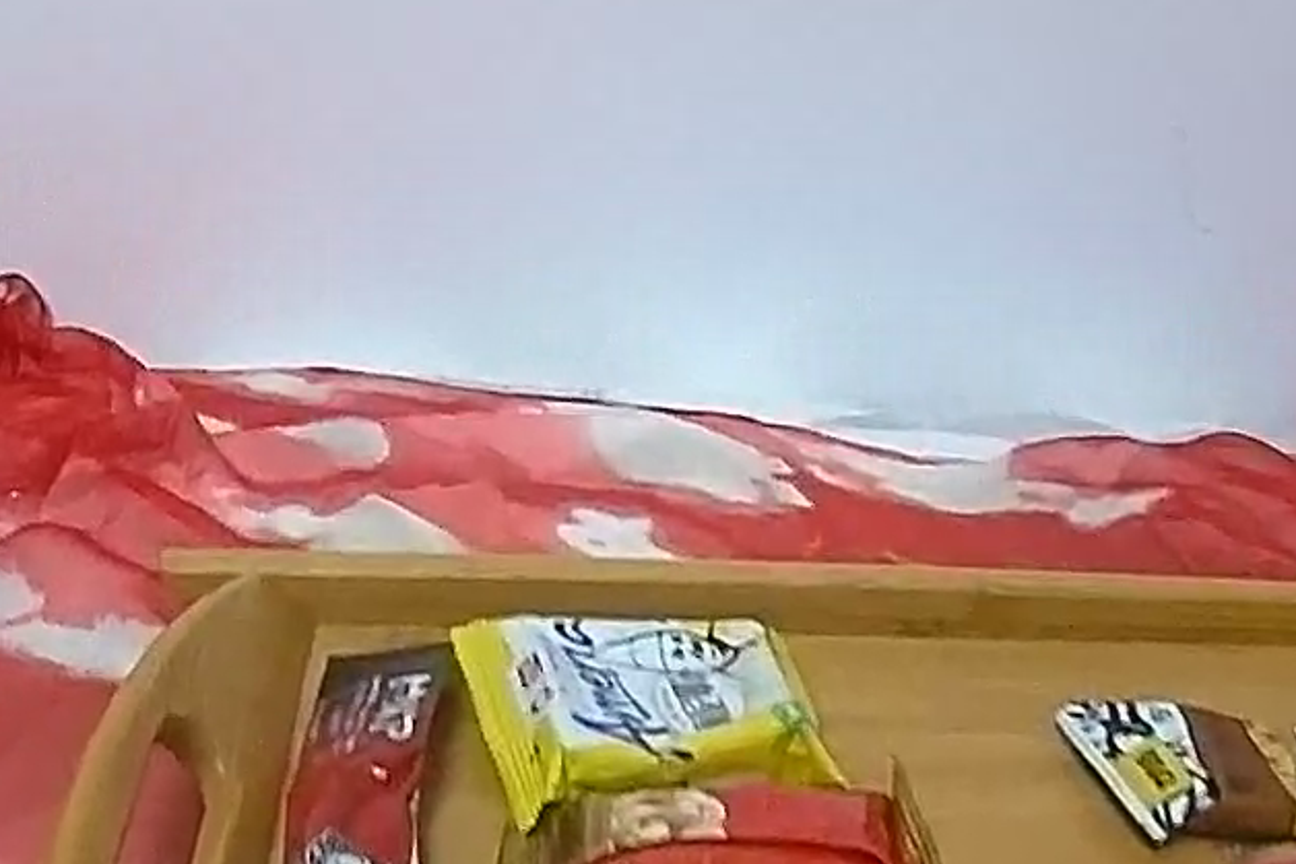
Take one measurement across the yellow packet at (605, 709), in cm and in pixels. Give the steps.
Real size ~ 7.8 cm
Opposite edges: (475, 727), (799, 684)
Size in the image = sqrt((799 - 475)**2 + (727 - 684)**2) = 327 px
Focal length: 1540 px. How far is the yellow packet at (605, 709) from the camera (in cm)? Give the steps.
Depth = focal length * real size / size in the image = 1540 * 7.8 / 327 = 36.7 cm
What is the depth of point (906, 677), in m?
0.411
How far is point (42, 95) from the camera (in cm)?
57.1
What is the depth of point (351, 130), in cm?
59.3
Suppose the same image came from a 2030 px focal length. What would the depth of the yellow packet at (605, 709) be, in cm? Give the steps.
Depth = focal length * real size / size in the image = 2030 * 7.8 / 327 = 48.4 cm
